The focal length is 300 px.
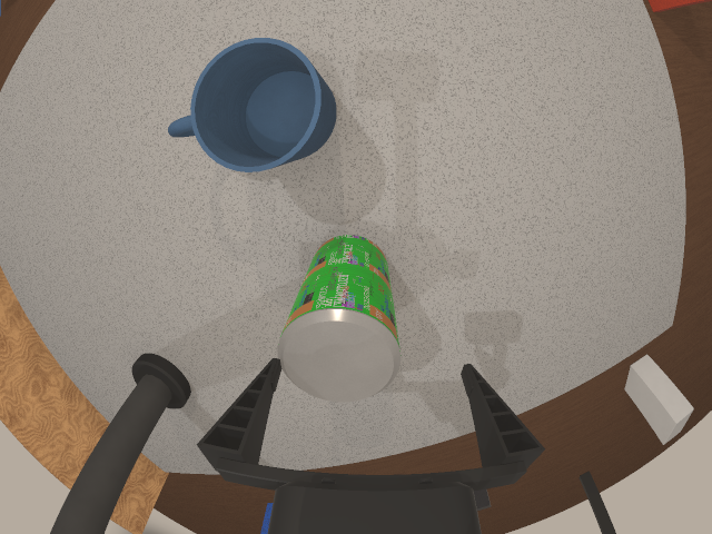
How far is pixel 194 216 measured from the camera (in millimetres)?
246

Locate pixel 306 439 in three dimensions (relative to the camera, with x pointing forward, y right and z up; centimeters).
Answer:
(37.1, -6.9, -24.2)

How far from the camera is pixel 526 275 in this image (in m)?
0.258

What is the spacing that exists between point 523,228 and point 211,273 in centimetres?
29.3

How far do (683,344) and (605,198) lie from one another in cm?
237.1

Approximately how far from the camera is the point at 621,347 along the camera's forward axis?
0.975 ft

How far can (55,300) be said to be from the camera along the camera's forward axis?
30.2 centimetres

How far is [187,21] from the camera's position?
172 mm

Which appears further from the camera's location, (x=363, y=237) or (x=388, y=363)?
(x=363, y=237)

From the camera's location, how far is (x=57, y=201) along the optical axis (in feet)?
0.783

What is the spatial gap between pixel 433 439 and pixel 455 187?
335 mm

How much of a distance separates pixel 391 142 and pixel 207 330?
264 millimetres

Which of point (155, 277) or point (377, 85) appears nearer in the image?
point (377, 85)

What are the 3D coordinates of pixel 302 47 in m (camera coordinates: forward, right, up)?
(0.187, -0.042, 0.169)

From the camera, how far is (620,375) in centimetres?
125.0

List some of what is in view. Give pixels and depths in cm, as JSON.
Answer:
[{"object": "mug", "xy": [259, 107], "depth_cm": 20.4}, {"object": "can", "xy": [343, 324], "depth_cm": 13.9}]

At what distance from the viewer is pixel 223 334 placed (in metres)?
0.298

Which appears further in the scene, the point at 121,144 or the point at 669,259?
the point at 669,259
